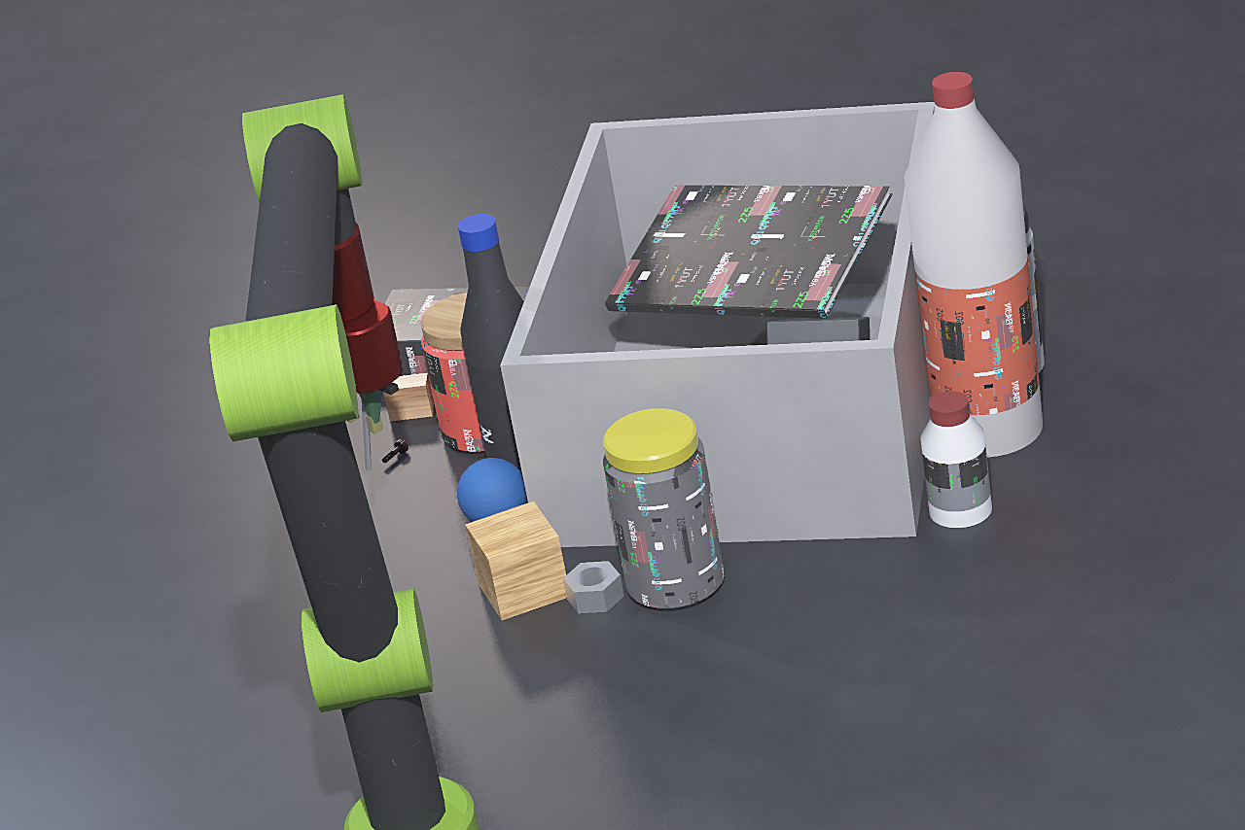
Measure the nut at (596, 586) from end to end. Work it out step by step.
True size ≈ 4.2 cm
Endpoints: (566, 592), (621, 582)
Size in pixels = √((621 − 566)² + (592 − 582)²) = 56 px
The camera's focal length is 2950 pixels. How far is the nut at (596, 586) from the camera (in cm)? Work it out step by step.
Distance from the camera = focal length × true size / size in pixels = 2950 × 4.2 / 56 = 221.2 cm
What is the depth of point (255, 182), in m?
2.120
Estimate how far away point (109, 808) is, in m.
2.130
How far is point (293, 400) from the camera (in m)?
1.711
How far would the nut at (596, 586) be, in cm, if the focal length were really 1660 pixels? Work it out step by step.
Distance from the camera = focal length × true size / size in pixels = 1660 × 4.2 / 56 = 124.5 cm
